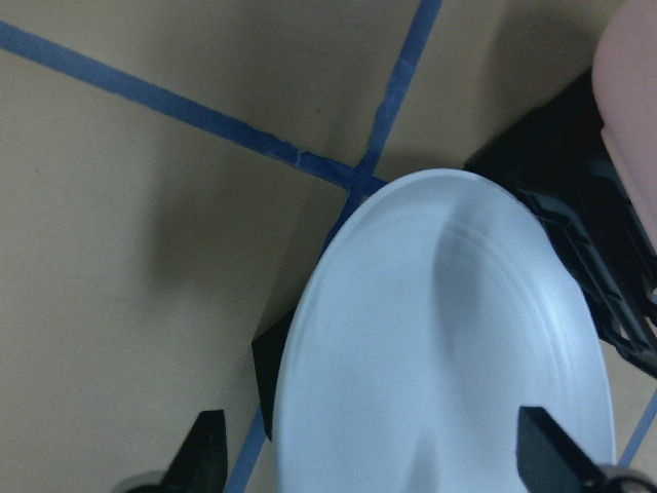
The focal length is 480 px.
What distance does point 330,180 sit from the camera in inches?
8.73

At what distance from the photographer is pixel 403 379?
0.207 meters

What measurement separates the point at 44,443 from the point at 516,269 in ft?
0.758

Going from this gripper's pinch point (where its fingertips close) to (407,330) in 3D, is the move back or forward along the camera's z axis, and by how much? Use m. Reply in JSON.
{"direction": "forward", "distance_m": 0.045}

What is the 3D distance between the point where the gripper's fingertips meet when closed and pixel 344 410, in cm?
2.9

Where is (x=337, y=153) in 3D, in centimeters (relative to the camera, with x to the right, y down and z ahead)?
(0.3, -4.4, 22.0)

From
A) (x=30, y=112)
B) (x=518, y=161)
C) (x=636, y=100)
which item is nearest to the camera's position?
(x=636, y=100)

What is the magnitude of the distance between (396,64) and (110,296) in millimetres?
165

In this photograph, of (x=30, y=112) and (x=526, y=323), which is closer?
(x=30, y=112)

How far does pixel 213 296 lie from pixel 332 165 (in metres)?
0.082

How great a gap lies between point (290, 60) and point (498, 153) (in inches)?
4.27

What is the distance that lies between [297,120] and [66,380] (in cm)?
15.6

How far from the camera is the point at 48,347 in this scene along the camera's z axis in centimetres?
20.8

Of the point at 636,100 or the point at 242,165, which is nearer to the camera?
the point at 636,100

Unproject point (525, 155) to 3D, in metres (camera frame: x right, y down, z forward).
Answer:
(0.088, -0.042, 0.216)

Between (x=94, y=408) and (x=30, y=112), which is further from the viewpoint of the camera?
(x=94, y=408)

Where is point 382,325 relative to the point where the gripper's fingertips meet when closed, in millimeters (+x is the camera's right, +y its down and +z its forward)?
(9, -26, 37)

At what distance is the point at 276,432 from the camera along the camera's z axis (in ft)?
0.490

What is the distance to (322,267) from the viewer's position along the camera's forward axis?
6.02 inches

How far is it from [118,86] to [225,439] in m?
0.143

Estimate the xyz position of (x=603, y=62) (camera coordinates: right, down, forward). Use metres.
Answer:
(0.087, -0.060, 0.152)

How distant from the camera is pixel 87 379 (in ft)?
0.706

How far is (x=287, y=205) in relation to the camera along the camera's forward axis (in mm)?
220

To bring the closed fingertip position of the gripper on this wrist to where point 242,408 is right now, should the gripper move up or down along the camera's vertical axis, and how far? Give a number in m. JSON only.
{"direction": "down", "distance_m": 0.022}

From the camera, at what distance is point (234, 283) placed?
0.222 metres

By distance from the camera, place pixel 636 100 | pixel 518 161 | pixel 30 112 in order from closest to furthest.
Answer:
1. pixel 636 100
2. pixel 30 112
3. pixel 518 161

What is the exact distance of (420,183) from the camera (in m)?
0.179
